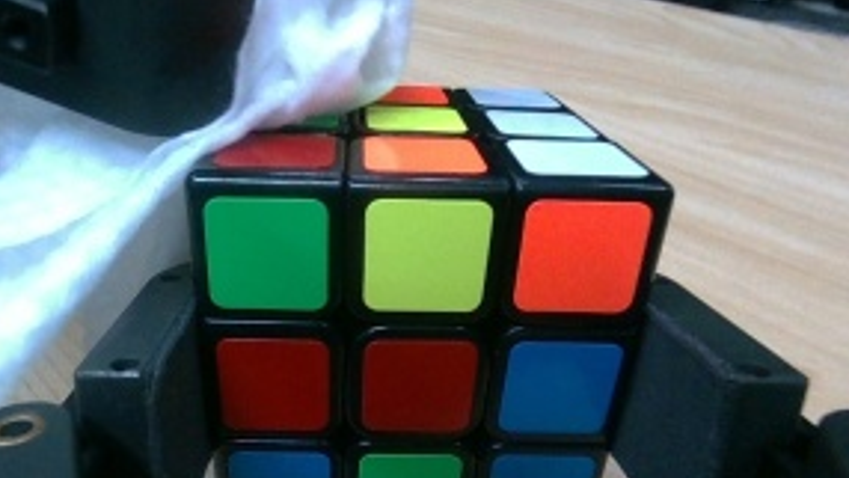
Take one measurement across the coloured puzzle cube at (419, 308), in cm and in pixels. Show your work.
Actual size ≈ 5.7 cm
Endpoints: (201, 305), (640, 313)
Size in the image = √((640 − 201)² + (313 − 305)²) = 439 px
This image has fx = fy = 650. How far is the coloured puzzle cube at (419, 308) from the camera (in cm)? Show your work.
Depth = focal length × actual size / size in the image = 650 × 5.7 / 439 = 8.4 cm
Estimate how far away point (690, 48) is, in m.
0.351
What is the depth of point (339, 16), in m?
0.108
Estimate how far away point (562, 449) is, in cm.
9.2
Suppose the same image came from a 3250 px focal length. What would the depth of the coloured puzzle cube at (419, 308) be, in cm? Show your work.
Depth = focal length × actual size / size in the image = 3250 × 5.7 / 439 = 42.2 cm
